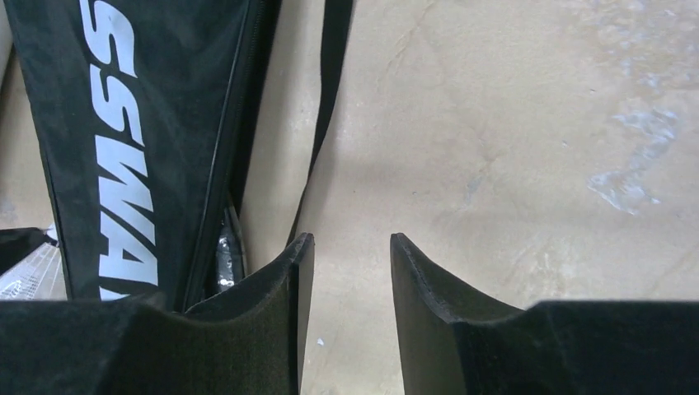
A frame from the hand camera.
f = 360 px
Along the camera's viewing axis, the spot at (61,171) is 25 centimeters out.
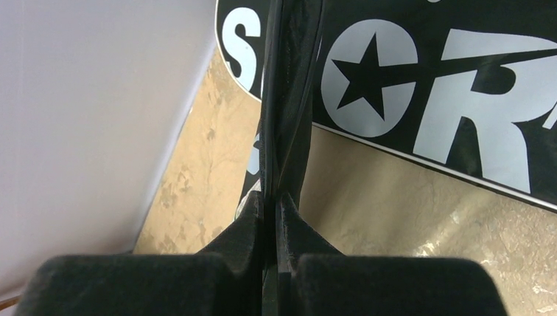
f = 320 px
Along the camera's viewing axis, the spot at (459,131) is 25 centimeters out.
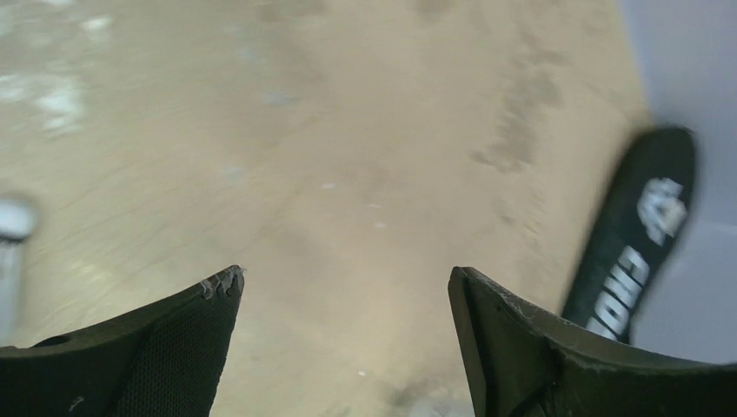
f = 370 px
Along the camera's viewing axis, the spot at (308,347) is 36 centimeters out.
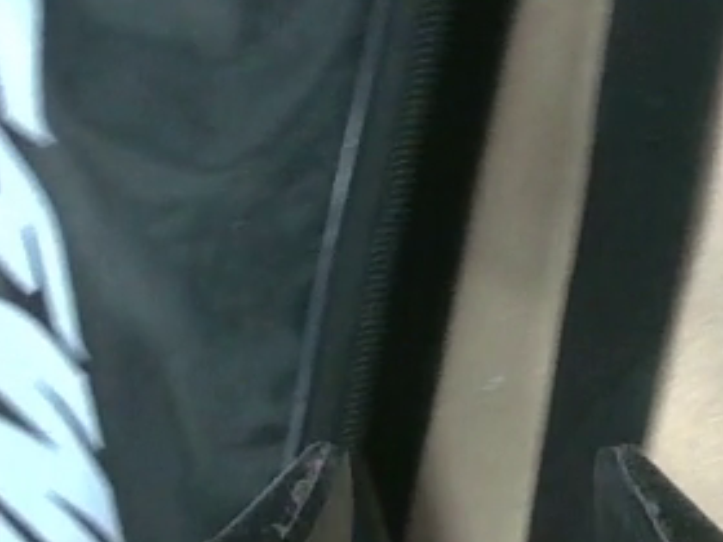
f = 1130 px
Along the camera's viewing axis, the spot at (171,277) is 21 centimeters out.
